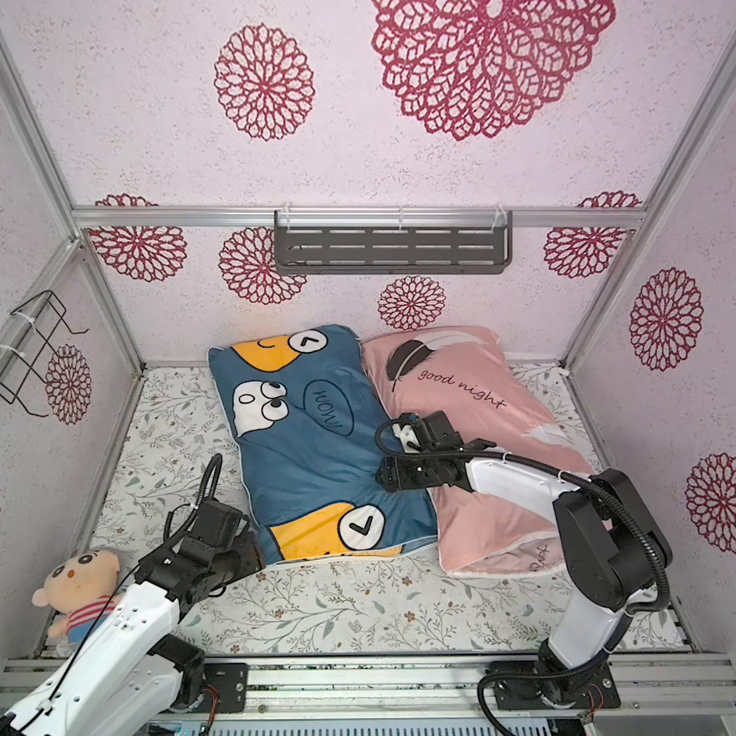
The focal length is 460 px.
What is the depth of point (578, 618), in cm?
58.9
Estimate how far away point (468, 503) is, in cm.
84.9
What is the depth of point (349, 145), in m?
0.856
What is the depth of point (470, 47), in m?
0.743
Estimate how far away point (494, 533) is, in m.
0.826
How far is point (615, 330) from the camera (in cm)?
109.7
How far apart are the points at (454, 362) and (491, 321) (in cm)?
21.4
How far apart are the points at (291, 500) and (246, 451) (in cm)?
16.4
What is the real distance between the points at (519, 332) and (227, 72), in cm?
89.0
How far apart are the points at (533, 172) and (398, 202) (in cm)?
26.6
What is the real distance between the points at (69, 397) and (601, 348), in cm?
127.0
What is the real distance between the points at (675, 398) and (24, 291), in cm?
126.6
